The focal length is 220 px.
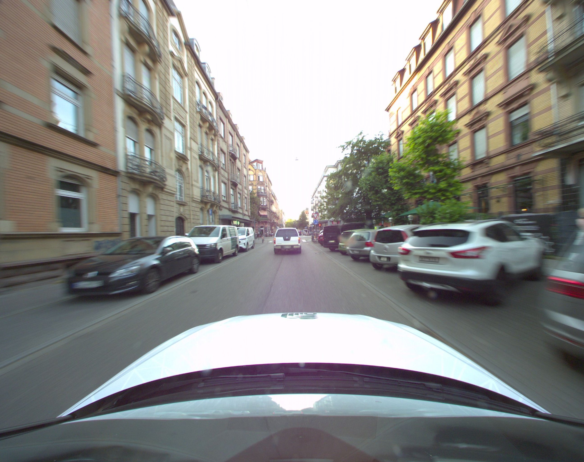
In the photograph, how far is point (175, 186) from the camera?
13977mm

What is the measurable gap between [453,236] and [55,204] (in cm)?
1123

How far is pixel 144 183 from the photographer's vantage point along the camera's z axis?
11.2 metres

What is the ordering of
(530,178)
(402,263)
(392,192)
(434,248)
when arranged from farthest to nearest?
(392,192) > (530,178) > (402,263) > (434,248)

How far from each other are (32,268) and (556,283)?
11068 mm

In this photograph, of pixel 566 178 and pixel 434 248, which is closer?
pixel 434 248

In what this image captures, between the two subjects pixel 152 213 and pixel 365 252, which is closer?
pixel 365 252

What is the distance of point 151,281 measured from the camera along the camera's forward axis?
218 inches

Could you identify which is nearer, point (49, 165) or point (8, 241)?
point (8, 241)

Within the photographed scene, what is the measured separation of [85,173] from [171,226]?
5.82 metres

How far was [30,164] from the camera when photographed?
640cm

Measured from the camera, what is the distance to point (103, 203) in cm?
878

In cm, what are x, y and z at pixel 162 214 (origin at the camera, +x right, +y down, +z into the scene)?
(-780, -88, 1277)

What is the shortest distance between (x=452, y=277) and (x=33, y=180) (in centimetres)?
1120

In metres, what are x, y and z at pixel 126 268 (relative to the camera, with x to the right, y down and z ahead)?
(-3.91, 0.88, 5.02)

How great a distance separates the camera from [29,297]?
5.49 meters

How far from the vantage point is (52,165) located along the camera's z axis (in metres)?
6.95

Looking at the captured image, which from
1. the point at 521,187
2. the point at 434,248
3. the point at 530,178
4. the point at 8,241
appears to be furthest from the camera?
the point at 521,187

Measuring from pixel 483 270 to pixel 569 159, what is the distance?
424 inches

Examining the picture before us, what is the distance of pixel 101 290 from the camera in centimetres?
489

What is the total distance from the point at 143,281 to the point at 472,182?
62.4 ft

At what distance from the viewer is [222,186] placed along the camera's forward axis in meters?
24.6

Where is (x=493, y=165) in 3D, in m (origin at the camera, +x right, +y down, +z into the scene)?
(12.08, -3.86, 13.41)
